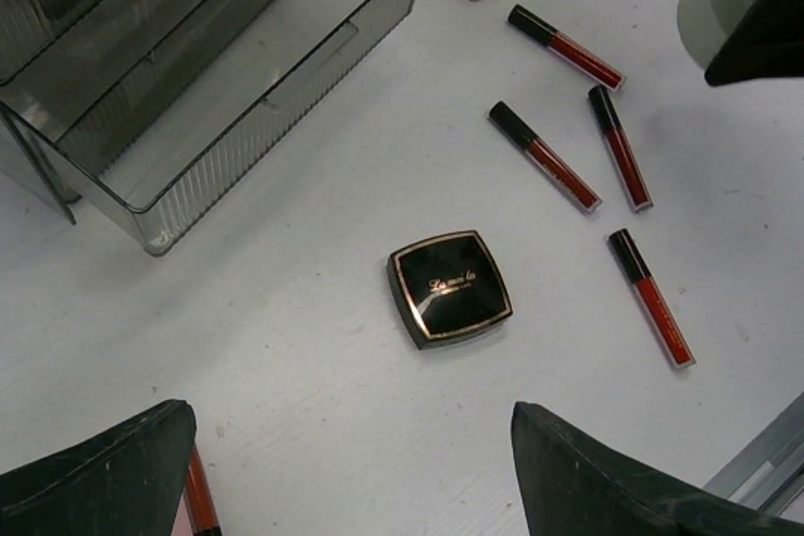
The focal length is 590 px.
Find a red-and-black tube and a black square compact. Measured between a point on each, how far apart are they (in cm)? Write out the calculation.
Red-and-black tube: pixel (609, 123), depth ≈ 43.4 cm
Black square compact: pixel (449, 291), depth ≈ 36.3 cm
Gap in the image plane ≈ 18.5 cm
Depth gap = 43.4 - 36.3 = 7.1 cm
Total distance = √(gap in the image plane² + depth gap²) = √(18.5² + 7.1²) = 19.8 cm
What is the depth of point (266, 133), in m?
0.317
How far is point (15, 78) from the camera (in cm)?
25.9
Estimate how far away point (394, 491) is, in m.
0.343
